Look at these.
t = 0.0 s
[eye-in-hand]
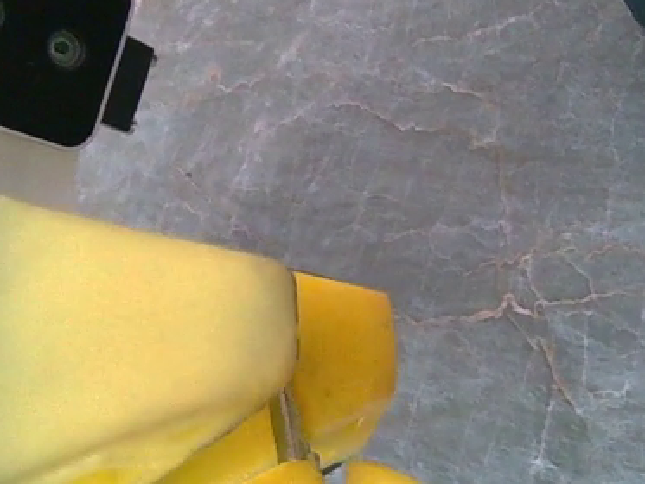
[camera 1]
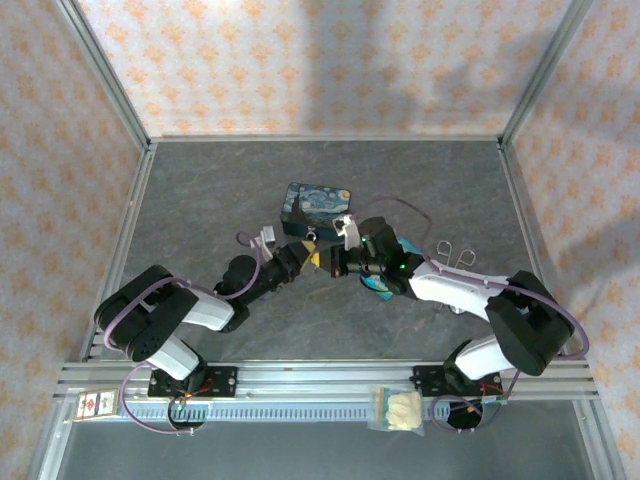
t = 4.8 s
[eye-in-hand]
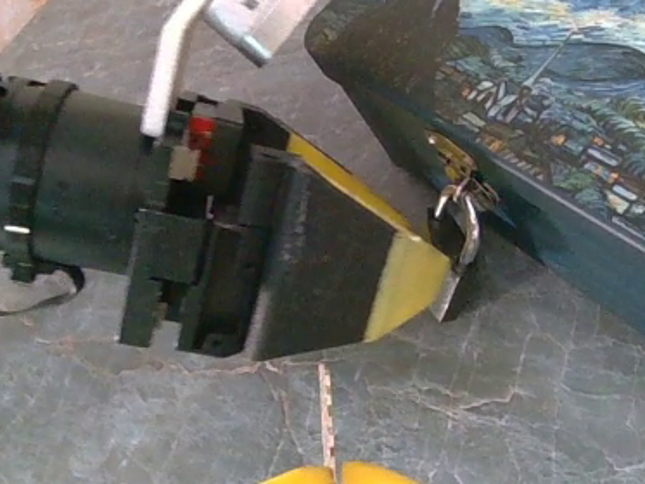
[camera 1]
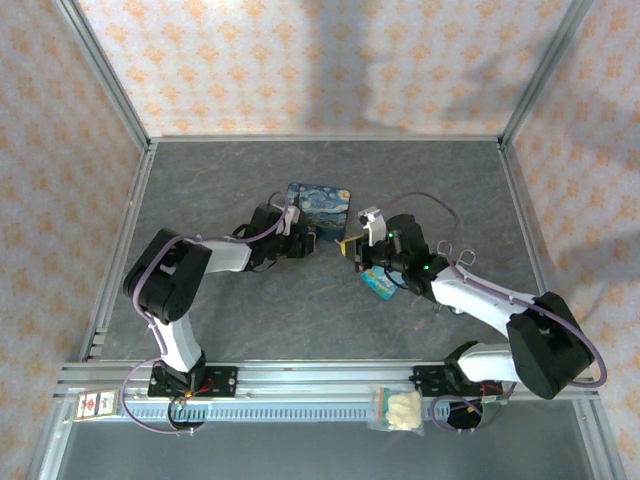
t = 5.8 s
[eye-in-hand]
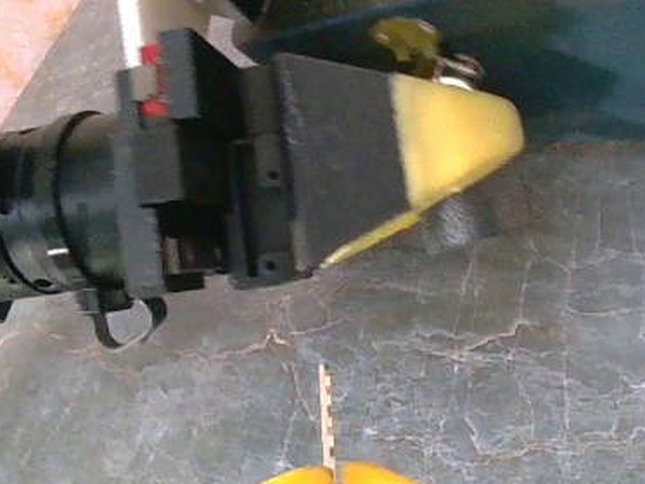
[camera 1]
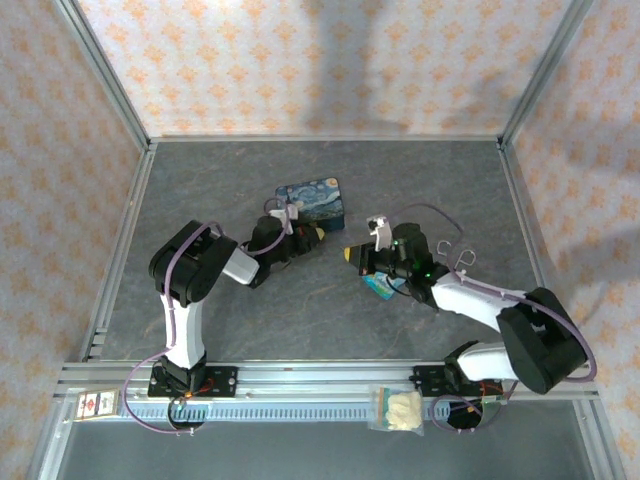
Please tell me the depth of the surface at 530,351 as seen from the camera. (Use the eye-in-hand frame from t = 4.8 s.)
230 mm
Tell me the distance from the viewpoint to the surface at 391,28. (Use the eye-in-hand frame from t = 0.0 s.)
321 mm
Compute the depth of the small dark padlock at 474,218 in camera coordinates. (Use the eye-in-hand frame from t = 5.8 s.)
204 mm
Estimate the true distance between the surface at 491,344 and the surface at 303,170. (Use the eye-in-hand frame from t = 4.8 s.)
100 mm
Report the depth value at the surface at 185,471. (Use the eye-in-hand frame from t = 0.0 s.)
115 mm
